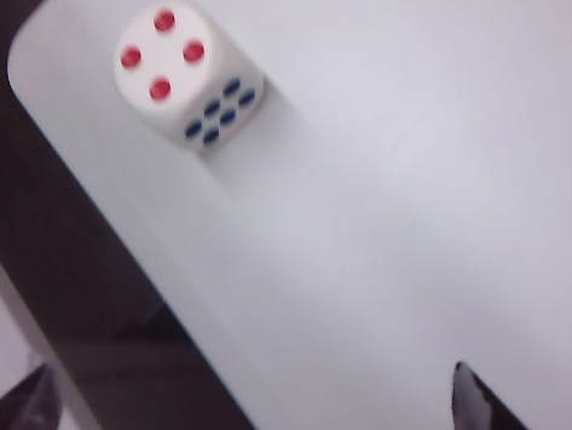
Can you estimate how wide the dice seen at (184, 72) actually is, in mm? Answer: ~77 millimeters
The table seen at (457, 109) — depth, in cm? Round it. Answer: ~40 centimeters
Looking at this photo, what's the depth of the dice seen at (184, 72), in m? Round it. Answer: ~0.37 meters
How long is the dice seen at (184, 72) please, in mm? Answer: ~111 millimeters
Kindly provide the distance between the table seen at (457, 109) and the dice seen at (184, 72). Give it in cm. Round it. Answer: ~20 centimeters
